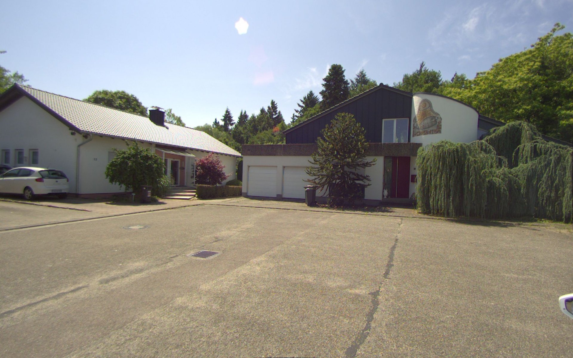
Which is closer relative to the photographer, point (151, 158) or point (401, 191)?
point (151, 158)

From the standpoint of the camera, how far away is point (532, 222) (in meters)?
11.1

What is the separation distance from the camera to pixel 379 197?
57.1ft

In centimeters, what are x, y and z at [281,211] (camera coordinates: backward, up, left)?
(-1236, -125, 28)

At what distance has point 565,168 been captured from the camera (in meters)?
11.7

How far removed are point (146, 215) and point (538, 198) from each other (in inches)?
636

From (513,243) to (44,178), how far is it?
1902 cm

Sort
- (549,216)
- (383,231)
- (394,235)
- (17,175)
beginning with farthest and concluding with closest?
(17,175) → (549,216) → (383,231) → (394,235)

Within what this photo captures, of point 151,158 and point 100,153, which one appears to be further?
point 100,153

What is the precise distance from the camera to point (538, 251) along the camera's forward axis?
249 inches

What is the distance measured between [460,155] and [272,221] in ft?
27.2

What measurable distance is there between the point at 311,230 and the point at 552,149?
11701mm

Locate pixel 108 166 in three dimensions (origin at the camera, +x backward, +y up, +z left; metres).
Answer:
(-15.37, 0.74, 9.43)

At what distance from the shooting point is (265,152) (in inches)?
798

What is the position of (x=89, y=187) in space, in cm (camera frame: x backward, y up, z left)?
(-1690, -37, 1147)

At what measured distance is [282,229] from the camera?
8404 mm

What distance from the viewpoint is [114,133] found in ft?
56.7

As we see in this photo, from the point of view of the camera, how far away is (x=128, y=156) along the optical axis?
50.8 ft

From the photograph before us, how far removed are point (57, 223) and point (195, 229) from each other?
3.84m

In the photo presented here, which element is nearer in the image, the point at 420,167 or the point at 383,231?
the point at 383,231

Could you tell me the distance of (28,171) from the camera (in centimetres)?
1433

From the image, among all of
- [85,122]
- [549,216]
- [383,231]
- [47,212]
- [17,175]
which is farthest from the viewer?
[85,122]

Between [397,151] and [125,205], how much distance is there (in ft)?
47.0
